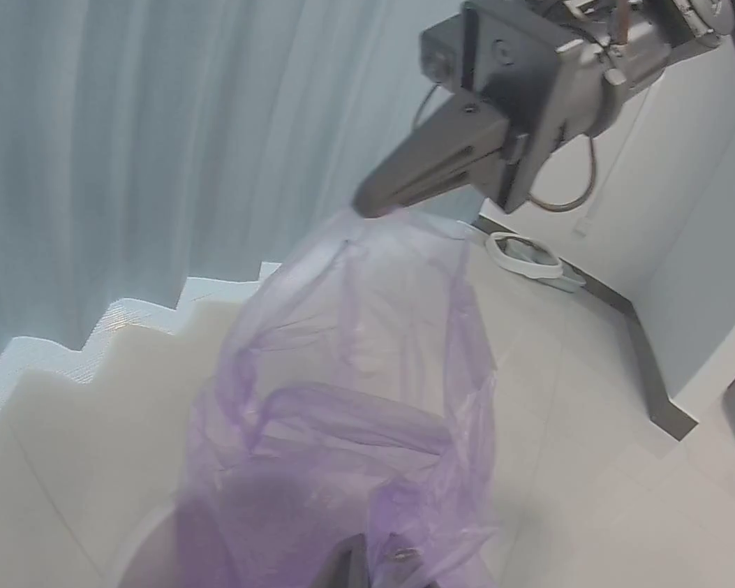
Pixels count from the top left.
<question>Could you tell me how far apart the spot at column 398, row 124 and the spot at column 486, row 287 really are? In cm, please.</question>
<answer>69.8 cm</answer>
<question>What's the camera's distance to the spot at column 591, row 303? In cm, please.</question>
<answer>170.0 cm</answer>
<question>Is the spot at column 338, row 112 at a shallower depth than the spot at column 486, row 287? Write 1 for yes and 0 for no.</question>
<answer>1</answer>
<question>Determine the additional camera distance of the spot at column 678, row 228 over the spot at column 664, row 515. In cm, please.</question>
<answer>95.0 cm</answer>
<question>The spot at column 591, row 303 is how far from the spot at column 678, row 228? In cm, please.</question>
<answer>62.9 cm</answer>
